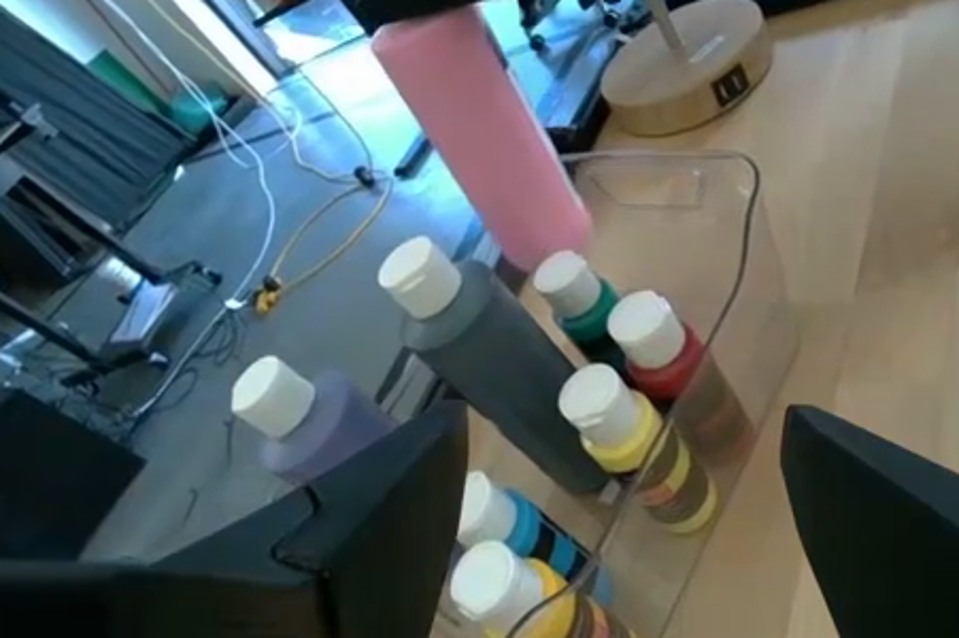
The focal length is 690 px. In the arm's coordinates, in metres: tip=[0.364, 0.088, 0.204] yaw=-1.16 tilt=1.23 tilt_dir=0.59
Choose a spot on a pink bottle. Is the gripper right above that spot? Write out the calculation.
Pink bottle: pixel (490, 126)
Going straight down, the gripper lands: below the image
Error right in the image ≈ -0.060 m
Error up in the image ≈ 0.210 m
Image right, in the arm's axes = (cos(yaw), sin(yaw)) = (cos(-1.16), sin(-1.16)) = (0.399, -0.917)
Image up, in the arm's axes = (-sin(yaw), cos(yaw)) = (0.917, 0.399)
Move = error right * image right + error up * image up = -0.060 * (0.399, -0.917) + 0.210 * (0.917, 0.399) = (0.169, 0.139) m
Goal = tip + move = (0.364, 0.088) + (0.169, 0.139) = (0.533, 0.227) m
Length of the move = sqrt(0.169^2 + 0.139^2) = 0.219 m
Lined up (within 0.02 m)? 0.219 >= 0.02, so no
